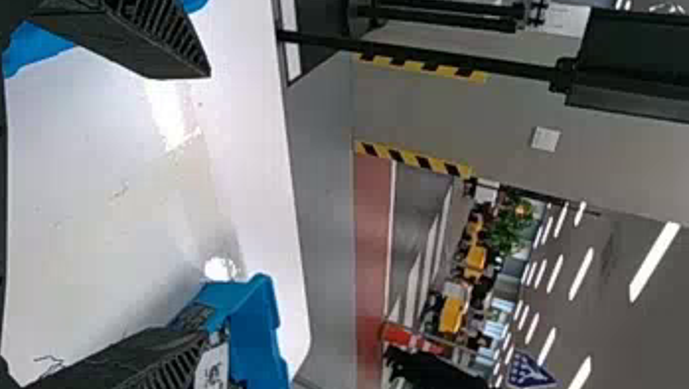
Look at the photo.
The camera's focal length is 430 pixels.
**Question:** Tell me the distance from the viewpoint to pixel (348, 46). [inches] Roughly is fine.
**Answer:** roughly 66 inches

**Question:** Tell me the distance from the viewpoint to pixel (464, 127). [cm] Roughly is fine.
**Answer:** roughly 245 centimeters

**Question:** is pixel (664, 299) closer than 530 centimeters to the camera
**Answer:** yes

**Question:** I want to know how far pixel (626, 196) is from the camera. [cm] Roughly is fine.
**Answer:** roughly 225 centimeters

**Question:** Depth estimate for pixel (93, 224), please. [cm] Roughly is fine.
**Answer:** roughly 38 centimeters

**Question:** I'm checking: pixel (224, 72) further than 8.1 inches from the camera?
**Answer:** yes

